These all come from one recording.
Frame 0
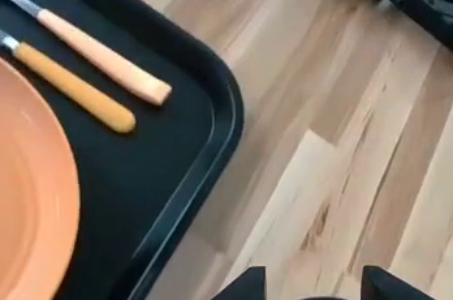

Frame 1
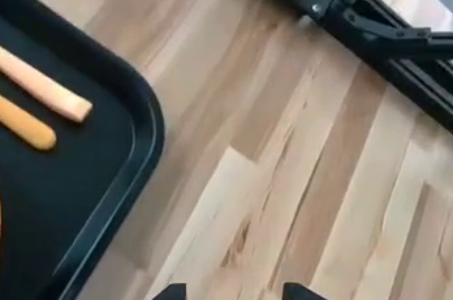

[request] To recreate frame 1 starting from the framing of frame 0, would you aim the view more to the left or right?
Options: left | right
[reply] right
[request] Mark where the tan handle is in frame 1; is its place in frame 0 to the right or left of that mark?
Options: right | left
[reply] right
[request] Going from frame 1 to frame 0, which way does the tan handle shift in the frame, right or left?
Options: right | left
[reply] right
